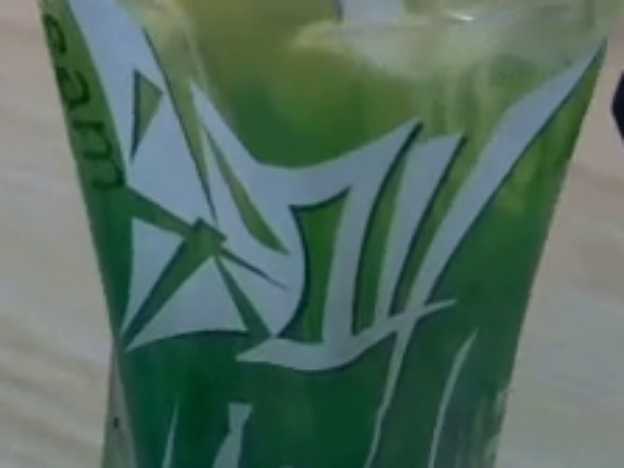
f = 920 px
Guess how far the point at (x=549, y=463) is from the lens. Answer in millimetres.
about 212 mm

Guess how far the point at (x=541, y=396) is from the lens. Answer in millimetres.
about 224 mm

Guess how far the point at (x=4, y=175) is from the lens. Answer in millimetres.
about 279 mm

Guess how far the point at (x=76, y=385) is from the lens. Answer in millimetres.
about 219 mm

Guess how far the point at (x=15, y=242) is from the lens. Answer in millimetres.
about 255 mm

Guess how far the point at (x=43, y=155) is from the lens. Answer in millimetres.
about 288 mm

